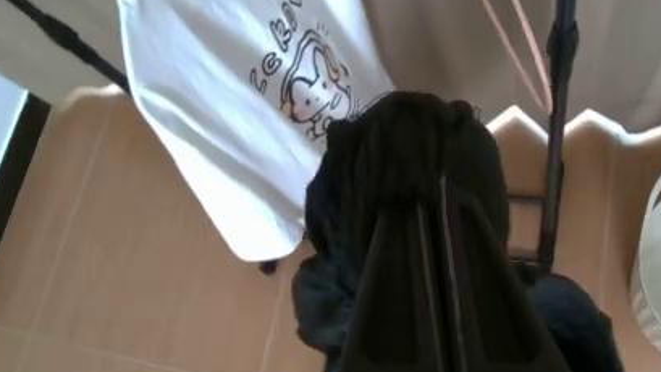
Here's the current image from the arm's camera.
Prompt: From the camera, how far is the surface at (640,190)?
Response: 119.3cm

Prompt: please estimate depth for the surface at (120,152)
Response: 179.6cm

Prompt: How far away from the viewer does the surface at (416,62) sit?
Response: 115.9cm

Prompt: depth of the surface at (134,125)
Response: 182.0cm

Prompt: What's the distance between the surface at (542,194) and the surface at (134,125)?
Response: 130.6cm

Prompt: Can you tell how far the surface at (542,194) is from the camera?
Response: 129.1cm

